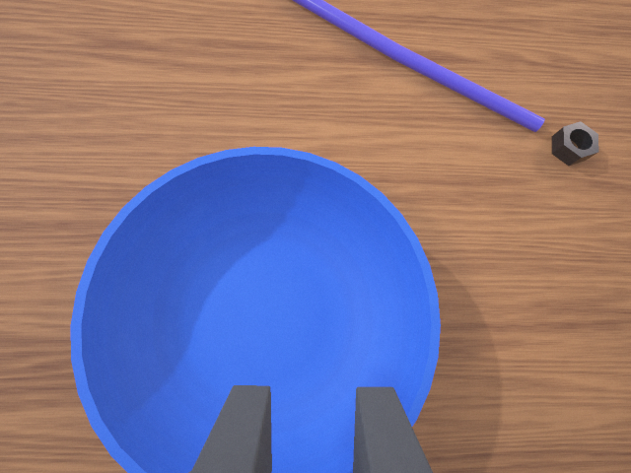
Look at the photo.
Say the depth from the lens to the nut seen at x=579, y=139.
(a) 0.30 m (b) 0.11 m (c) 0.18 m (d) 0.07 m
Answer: (c)
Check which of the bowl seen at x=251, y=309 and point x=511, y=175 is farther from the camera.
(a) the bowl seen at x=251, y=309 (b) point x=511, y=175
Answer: (b)
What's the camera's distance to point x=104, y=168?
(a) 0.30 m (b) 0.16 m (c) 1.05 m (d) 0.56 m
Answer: (b)
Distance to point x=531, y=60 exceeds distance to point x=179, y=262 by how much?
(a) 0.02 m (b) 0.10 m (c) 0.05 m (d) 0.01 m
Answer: (c)
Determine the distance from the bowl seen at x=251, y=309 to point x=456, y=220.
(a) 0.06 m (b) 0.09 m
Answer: (b)
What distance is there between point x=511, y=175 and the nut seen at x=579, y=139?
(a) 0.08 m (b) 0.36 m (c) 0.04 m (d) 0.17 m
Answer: (c)
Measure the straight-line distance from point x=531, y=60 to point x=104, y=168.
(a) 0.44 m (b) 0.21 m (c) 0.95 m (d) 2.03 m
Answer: (b)
